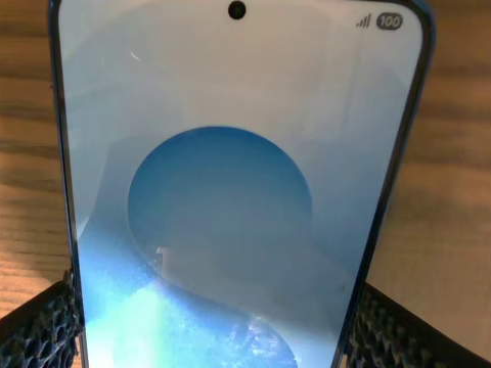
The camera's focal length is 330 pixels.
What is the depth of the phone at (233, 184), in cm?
7.6
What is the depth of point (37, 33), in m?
0.076
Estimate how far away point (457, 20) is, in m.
0.071
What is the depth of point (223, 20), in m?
0.064
